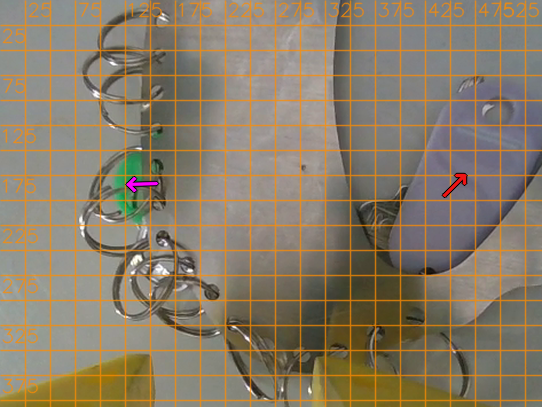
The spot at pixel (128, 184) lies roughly 0.062 m from the fingertips.
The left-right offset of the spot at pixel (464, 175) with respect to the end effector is 0.052 m to the right.
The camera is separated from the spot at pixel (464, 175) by 0.101 m.
